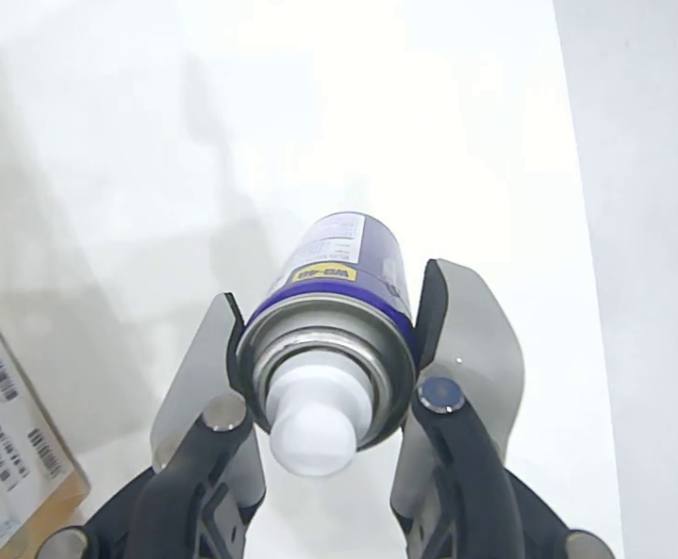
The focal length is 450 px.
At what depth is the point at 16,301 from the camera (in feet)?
0.888

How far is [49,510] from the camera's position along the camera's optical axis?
0.875 feet

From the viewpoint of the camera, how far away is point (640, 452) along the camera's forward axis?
883 mm

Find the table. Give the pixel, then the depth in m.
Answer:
(323, 14), 0.225 m

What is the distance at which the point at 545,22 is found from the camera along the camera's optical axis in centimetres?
22.4

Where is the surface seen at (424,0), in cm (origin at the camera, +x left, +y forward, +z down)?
(-4.1, 22.2, -13.8)

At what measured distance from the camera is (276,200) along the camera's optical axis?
250 millimetres

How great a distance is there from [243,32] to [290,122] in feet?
0.164

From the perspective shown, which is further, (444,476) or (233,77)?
(233,77)

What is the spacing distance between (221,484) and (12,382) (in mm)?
262

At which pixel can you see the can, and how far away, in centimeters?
[354,271], 11.1 centimeters

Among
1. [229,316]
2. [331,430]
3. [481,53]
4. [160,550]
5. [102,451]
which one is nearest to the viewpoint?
[160,550]

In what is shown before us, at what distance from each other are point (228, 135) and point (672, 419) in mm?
1004

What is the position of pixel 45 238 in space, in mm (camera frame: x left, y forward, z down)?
(169, 259, -22)

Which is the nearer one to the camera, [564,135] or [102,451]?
[564,135]

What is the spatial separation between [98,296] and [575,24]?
821mm

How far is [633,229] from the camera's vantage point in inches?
31.21

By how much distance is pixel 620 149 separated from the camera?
2.509 feet

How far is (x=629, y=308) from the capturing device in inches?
32.44
